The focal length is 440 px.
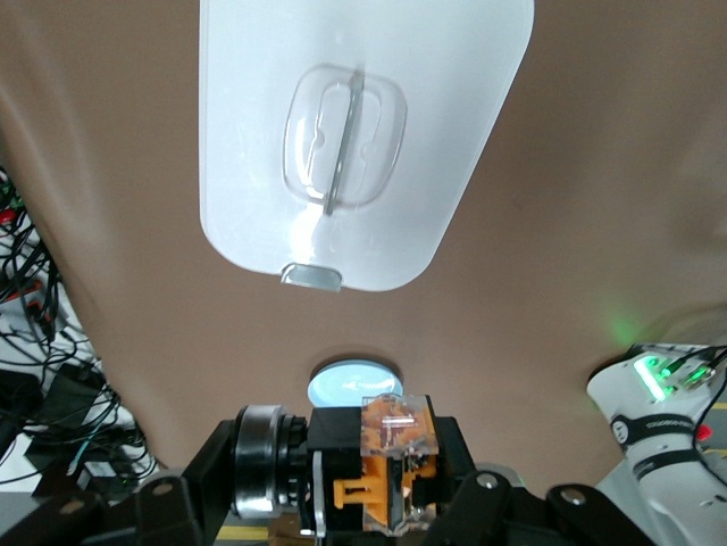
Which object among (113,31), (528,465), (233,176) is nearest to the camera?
(233,176)

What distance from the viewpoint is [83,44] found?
45.6 centimetres

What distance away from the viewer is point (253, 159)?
1.243 feet

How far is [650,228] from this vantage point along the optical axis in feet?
2.042

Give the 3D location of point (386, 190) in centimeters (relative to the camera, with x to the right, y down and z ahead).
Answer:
(1.9, -7.7, 40.1)

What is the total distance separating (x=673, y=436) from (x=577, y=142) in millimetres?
508

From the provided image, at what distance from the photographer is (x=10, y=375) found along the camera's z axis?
851 mm

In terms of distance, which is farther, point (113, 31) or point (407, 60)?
point (113, 31)

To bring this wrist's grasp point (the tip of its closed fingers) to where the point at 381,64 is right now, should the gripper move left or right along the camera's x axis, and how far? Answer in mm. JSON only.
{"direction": "right", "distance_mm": 22}

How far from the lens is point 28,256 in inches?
25.36

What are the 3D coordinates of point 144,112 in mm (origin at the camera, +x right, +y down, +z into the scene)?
(-255, -188, 503)

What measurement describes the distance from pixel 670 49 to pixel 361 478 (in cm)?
55.9

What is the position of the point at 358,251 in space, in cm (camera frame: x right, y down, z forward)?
(-0.8, -2.3, 44.6)

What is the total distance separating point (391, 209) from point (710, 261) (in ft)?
1.849

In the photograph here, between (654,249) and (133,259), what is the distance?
774mm

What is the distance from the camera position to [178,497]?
107 mm

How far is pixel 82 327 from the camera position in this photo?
0.763 meters

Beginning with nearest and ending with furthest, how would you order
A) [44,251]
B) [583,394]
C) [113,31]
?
[113,31]
[44,251]
[583,394]

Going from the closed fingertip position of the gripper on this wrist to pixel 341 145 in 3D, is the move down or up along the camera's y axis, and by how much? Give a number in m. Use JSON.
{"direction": "up", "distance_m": 0.169}

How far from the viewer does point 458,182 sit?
39.8cm

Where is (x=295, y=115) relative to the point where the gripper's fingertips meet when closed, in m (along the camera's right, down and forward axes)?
(-0.046, -0.188, 0.191)

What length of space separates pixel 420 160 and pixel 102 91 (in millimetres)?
373

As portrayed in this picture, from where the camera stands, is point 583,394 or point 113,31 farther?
point 583,394

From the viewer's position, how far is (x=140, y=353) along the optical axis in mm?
795

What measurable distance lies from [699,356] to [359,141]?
75.9 centimetres

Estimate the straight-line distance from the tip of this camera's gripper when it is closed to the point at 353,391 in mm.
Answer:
719

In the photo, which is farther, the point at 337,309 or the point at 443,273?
the point at 337,309
